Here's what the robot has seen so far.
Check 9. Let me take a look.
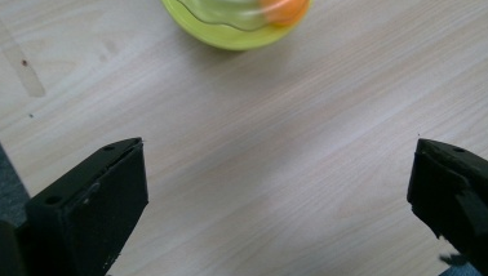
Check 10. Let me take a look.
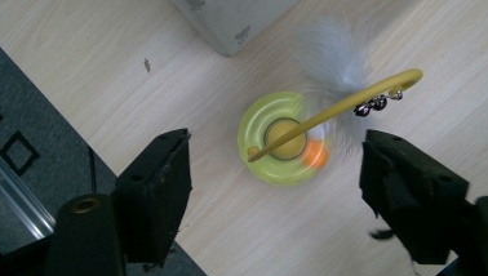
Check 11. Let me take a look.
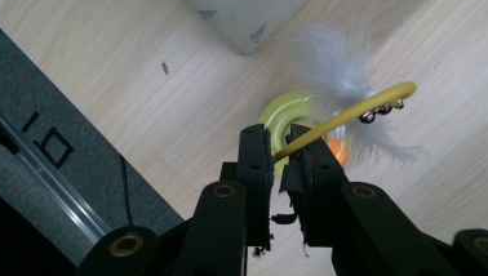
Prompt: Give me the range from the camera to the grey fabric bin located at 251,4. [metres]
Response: 0.196m

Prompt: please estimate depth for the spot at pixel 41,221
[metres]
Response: 1.128m

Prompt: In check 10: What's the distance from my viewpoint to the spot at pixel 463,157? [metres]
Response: 0.287m

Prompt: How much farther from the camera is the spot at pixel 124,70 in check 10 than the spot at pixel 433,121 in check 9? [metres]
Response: 0.130m

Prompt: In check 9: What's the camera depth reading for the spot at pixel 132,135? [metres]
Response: 0.176m

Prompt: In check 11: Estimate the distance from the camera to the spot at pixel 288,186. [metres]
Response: 0.089m

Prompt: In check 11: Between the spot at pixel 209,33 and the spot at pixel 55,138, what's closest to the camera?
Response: The spot at pixel 209,33

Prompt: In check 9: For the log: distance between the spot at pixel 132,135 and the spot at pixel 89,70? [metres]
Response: 0.048m

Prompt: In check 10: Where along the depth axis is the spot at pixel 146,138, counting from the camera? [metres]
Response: 0.319m

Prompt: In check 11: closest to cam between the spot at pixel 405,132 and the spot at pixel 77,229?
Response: The spot at pixel 405,132

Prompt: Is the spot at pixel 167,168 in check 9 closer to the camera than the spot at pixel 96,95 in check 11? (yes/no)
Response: Yes

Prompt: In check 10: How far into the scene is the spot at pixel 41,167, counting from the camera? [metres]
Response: 1.016m

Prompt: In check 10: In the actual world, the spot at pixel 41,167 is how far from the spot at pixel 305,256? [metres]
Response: 1.058m

